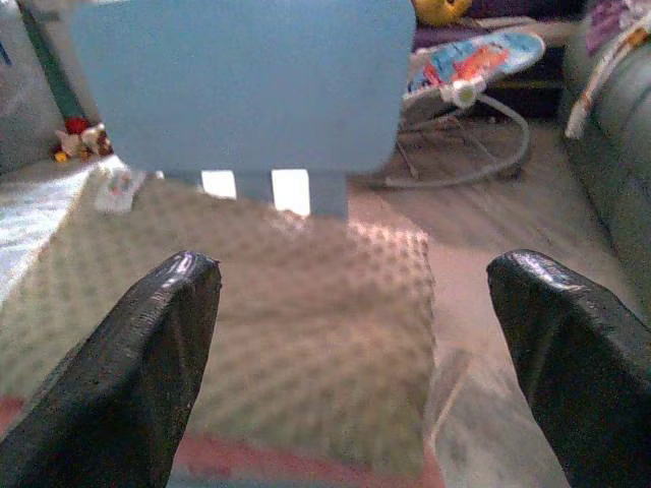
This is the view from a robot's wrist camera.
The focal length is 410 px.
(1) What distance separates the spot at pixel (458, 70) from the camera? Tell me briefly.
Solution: Along the camera's viewing axis, the spot at pixel (458, 70) is 139.0cm out.
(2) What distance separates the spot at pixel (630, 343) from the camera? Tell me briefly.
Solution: Along the camera's viewing axis, the spot at pixel (630, 343) is 6.3cm out.
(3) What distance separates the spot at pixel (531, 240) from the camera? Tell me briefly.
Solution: Along the camera's viewing axis, the spot at pixel (531, 240) is 106.4cm out.
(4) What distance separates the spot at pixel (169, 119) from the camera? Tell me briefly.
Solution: Along the camera's viewing axis, the spot at pixel (169, 119) is 47.7cm out.
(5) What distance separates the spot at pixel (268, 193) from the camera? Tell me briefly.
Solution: Along the camera's viewing axis, the spot at pixel (268, 193) is 50.9cm out.
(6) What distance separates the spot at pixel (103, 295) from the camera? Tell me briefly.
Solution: Along the camera's viewing axis, the spot at pixel (103, 295) is 40.0cm out.
